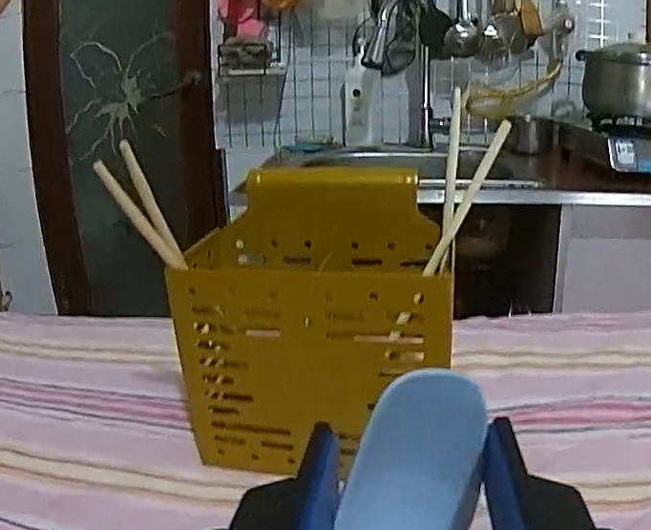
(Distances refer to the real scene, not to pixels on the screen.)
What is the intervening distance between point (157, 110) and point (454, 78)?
2.779 ft

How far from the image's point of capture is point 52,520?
0.953 feet

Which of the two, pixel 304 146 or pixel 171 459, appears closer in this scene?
pixel 171 459

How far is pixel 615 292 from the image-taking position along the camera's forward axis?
3.591 ft

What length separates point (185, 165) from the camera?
1677 mm

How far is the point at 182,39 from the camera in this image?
1.547m

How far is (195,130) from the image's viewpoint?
5.365 ft

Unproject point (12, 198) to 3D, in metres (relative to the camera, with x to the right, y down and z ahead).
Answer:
(-1.051, -0.225, 1.759)

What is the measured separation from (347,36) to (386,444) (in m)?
1.509

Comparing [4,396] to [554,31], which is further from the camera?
[554,31]

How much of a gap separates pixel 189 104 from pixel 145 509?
1466 millimetres

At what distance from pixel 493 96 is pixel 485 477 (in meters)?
1.468

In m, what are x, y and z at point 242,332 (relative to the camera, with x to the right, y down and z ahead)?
(-0.044, 0.035, 0.308)

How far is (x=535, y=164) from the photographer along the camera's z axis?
1.236 m

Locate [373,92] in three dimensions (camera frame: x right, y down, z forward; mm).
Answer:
(118, -448, 1478)

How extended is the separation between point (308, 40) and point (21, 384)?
128.8 centimetres

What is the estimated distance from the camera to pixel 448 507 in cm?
11.2

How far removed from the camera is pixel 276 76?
1541 millimetres

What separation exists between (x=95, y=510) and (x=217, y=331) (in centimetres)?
12.9

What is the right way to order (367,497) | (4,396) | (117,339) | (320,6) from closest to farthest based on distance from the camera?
(367,497) < (4,396) < (117,339) < (320,6)

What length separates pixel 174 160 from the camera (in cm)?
167.8

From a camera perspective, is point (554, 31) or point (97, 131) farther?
point (97, 131)

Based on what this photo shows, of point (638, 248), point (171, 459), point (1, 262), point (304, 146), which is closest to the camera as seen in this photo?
point (171, 459)
